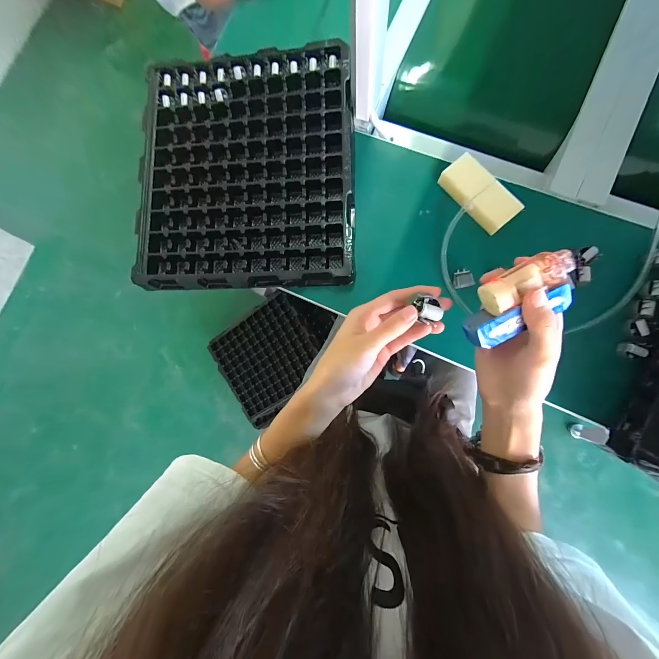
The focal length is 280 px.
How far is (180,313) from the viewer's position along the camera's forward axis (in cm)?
130.0

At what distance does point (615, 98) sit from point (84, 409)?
1.933 meters

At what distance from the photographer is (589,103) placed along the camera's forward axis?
434mm

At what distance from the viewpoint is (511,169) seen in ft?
1.601

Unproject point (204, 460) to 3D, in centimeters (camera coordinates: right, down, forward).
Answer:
(-15.1, 15.8, 33.5)

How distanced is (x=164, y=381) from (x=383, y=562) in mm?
1321

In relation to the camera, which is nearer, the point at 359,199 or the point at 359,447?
the point at 359,447

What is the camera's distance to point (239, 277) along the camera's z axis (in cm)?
43.9

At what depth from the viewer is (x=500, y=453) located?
0.281 meters

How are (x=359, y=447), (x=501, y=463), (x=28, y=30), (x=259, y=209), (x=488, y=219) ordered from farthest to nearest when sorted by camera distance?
(x=28, y=30)
(x=259, y=209)
(x=488, y=219)
(x=359, y=447)
(x=501, y=463)

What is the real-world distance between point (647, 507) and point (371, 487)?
1.281 m

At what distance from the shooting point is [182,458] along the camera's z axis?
0.323 meters

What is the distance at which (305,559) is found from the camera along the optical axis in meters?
0.198

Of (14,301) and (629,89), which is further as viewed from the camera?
(14,301)

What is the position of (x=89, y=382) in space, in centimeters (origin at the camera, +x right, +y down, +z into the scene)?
(-109.8, 24.4, 127.2)

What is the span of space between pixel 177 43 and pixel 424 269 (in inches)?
81.54

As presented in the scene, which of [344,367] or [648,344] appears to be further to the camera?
[648,344]

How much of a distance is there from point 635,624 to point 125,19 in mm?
2554

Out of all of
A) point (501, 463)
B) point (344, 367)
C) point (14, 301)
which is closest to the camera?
point (344, 367)

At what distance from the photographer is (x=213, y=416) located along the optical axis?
127.5cm

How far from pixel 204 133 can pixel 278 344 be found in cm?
64.8

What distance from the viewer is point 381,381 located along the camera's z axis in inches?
21.61

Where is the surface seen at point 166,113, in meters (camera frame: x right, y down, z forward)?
(-0.284, -0.375, 0.482)
